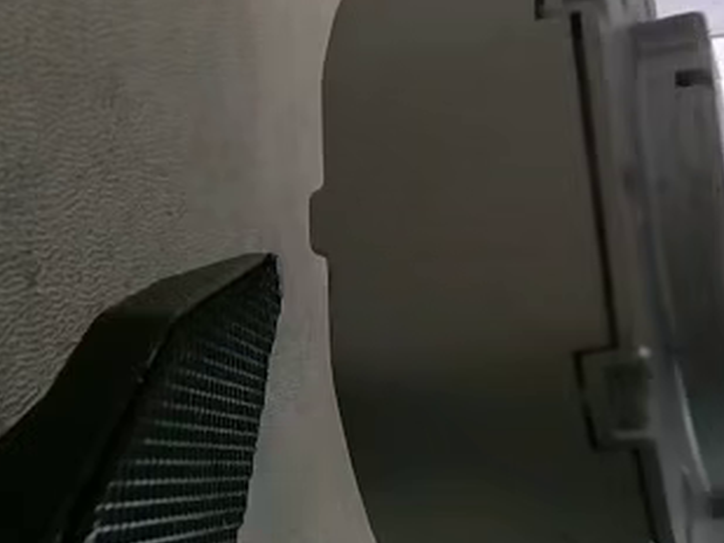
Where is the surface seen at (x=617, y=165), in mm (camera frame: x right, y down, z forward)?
(23, -10, 81)

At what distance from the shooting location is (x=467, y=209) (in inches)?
3.33

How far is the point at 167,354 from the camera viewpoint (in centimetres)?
7.8

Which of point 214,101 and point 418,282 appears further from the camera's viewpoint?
point 214,101

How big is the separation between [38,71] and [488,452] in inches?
3.59

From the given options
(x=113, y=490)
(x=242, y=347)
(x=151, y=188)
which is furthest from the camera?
(x=151, y=188)

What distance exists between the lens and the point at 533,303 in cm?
8.2

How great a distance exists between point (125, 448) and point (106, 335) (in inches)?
0.64

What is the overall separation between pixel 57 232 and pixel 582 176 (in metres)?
0.088

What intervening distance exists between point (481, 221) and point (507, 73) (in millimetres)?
14

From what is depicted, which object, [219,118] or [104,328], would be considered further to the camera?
[219,118]

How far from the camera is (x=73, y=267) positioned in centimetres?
14.6

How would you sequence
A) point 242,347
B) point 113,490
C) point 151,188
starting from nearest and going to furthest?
point 113,490 < point 242,347 < point 151,188

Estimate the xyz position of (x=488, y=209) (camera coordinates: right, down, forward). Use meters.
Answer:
(0.012, -0.006, 0.084)

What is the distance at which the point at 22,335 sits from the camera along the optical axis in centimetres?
13.2

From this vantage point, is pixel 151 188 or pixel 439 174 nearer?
pixel 439 174

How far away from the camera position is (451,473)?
0.088 meters

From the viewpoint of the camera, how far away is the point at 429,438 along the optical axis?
3.43 inches

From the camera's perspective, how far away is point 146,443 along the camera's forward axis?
0.235 feet

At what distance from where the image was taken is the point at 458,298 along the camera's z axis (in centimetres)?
8.4

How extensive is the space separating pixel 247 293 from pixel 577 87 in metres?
0.041

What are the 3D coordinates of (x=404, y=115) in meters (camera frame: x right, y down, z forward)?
(0.004, -0.015, 0.088)
